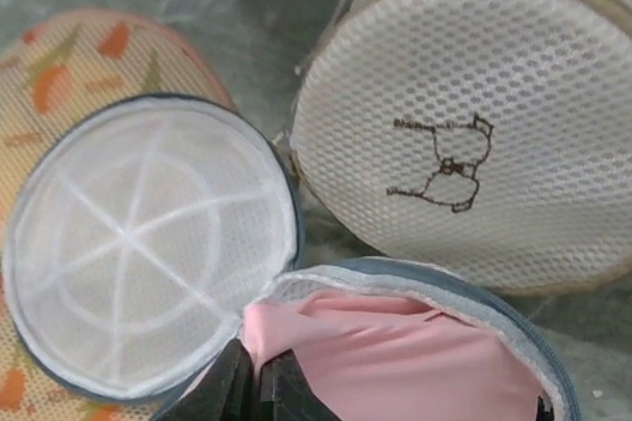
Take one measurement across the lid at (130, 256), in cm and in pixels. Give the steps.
Real size ≈ 15.9 cm
Endpoints: (44, 367), (240, 117)
Size in the image = √((240 - 44)² + (367 - 117)²) = 318 px
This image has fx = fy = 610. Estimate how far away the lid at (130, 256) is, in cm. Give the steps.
Depth = focal length · real size / size in the image = 610 · 15.9 / 318 = 30.5 cm
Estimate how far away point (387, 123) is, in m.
0.246
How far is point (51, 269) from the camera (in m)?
0.310
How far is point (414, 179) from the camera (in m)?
0.263
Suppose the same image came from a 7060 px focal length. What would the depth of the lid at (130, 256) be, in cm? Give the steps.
Depth = focal length · real size / size in the image = 7060 · 15.9 / 318 = 353.0 cm
